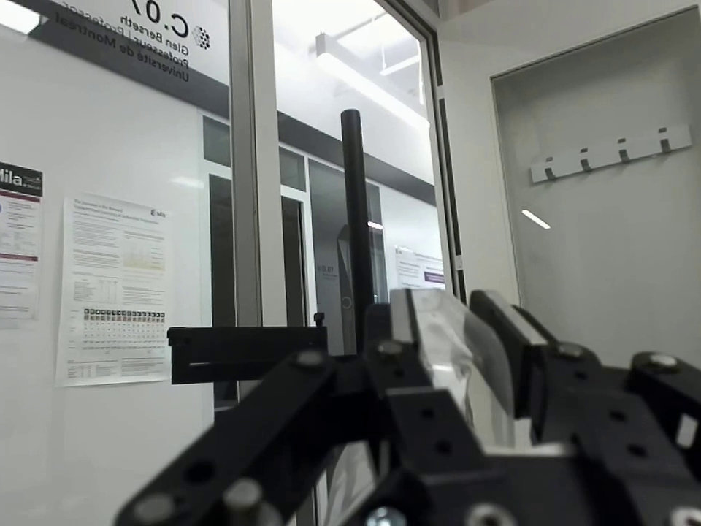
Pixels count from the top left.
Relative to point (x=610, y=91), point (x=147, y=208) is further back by 0.70 m.
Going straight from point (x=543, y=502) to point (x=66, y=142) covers 2.67 m.
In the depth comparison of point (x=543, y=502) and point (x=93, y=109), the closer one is point (x=543, y=502).
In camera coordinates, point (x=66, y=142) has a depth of 2.35 m.
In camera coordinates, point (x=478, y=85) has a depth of 2.28 m.
